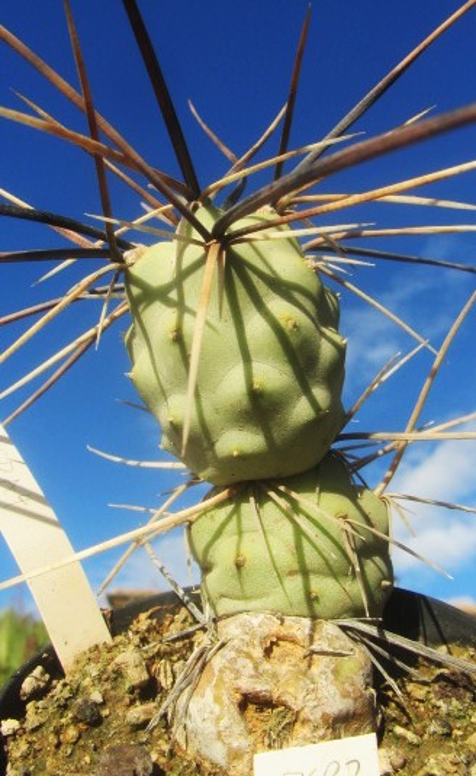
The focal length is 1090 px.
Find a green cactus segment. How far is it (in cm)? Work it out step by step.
Position in the image: (237, 356)
Edges: (187, 225), (286, 475)
Size in pixels = sqrt((286 - 187)^2 + (475 - 225)^2) = 269 px
Real size: about 4.2 cm
Depth = focal length * real size / size in pixels = 1090 * 4.2 / 269 = 17.0 cm
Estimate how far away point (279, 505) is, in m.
0.183
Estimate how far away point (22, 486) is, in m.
0.214
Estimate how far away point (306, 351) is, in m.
0.171
